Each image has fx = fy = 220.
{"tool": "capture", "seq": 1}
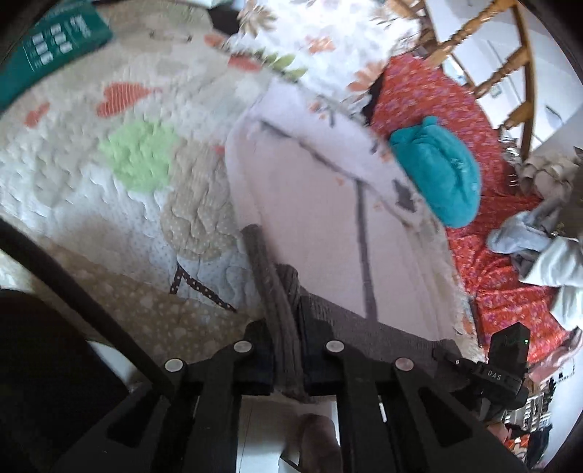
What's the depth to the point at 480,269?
0.579 meters.
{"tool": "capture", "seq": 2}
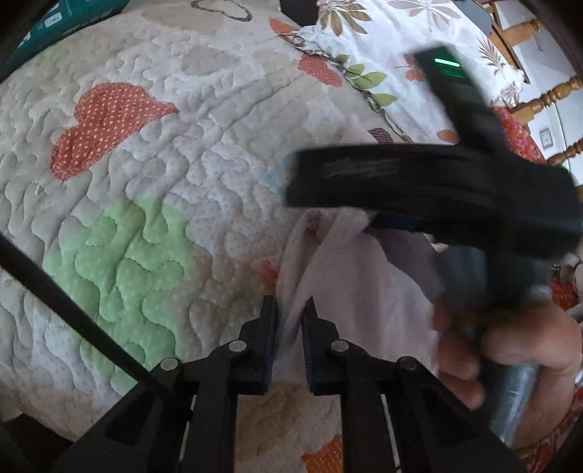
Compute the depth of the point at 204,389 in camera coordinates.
0.053 meters.
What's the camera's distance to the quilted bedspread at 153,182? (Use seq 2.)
0.111 meters.
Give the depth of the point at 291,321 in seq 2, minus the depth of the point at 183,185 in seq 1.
-0.082 meters.
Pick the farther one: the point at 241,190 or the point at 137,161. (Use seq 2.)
The point at 241,190.
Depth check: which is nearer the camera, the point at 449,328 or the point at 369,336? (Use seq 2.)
The point at 449,328.
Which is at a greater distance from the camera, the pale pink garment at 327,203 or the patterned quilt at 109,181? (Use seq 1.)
The pale pink garment.
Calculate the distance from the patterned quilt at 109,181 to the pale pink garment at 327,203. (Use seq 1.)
0.234 meters.
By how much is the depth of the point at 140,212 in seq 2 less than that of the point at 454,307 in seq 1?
0.335 meters.
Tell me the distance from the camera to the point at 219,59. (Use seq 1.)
0.340 meters.
